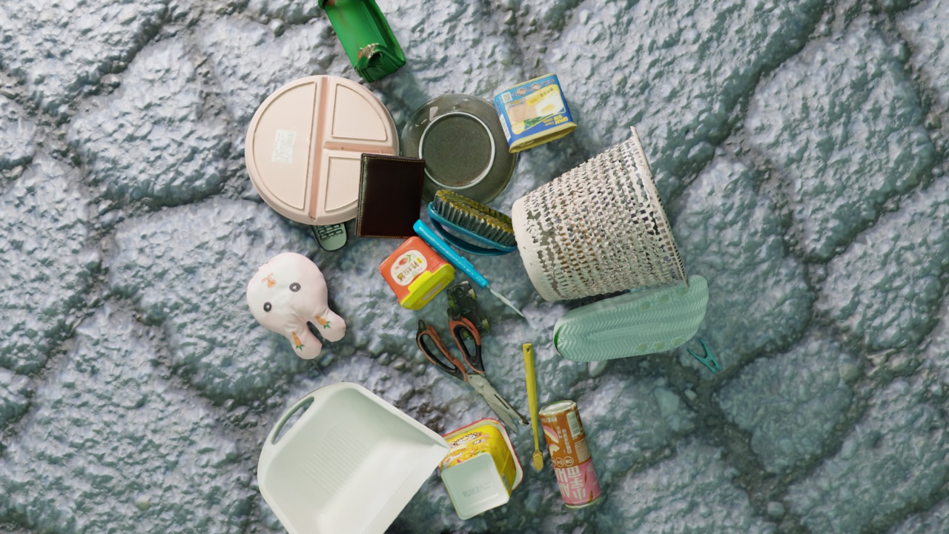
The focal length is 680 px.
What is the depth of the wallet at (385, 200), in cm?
99.4
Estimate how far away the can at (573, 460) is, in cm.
99.9
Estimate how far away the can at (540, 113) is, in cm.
98.6
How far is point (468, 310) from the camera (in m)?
0.995
